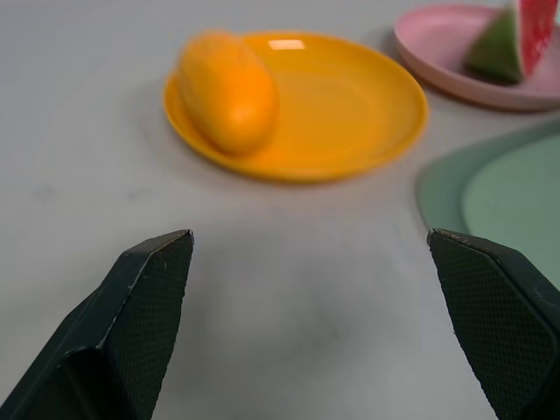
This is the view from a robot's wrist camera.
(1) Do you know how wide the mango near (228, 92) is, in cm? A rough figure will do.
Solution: roughly 6 cm
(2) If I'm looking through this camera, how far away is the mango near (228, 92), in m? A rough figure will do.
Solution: The mango near (228, 92) sits about 0.20 m away.
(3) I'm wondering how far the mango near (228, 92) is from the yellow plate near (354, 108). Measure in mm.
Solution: Roughly 120 mm.
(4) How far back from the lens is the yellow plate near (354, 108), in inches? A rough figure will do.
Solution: 11 in.
